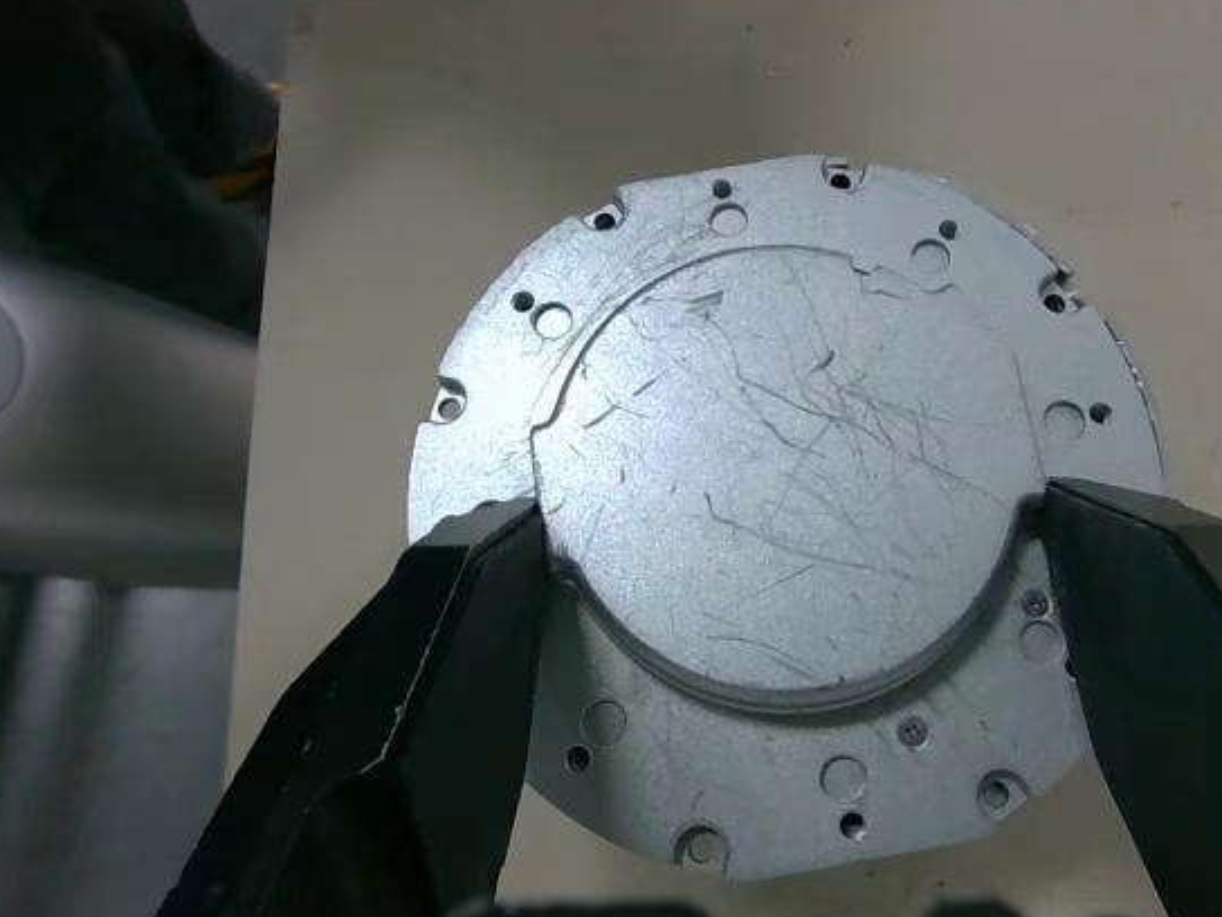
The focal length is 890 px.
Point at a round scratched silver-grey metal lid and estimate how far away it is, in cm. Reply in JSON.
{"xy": [785, 387], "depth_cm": 10.2}
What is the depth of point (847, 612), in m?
0.094
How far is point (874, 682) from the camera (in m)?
0.093
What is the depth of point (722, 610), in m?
0.095
